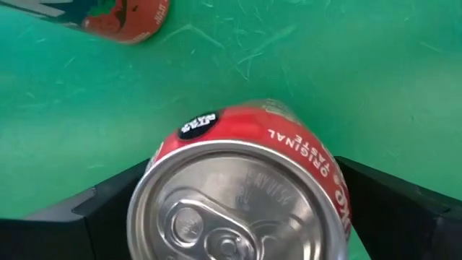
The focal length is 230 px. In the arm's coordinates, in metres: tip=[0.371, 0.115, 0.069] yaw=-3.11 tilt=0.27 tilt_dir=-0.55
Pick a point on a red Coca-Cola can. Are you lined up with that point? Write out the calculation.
Red Coca-Cola can: pixel (241, 197)
Where the gripper would land: (252, 169)
Error right in the picture ≈ 0.002 m
Error up in the picture ≈ 0.008 m, after correcting for the viewing angle (in raw pixels, the point is below the landing spot)
Picture right, in the arm's axes = (cos(yaw), sin(yaw)) = (cos(-3.11), sin(-3.11)) = (-1.000, -0.032)
Picture up, in the arm's axes = (-sin(yaw), cos(yaw)) = (0.032, -1.000)
Move = error right * picture right + error up * picture up = 0.002 * (-1.000, -0.032) + 0.008 * (0.032, -1.000) = (-0.002, -0.008) m
Goal = tip + move = (0.371, 0.115) + (-0.002, -0.008) = (0.369, 0.107) m
Distance to move = sqrt((-0.002)^2 + (-0.008)^2) = 0.008 m
Lined up (within 0.02 m)? 0.008 < 0.02, so yes
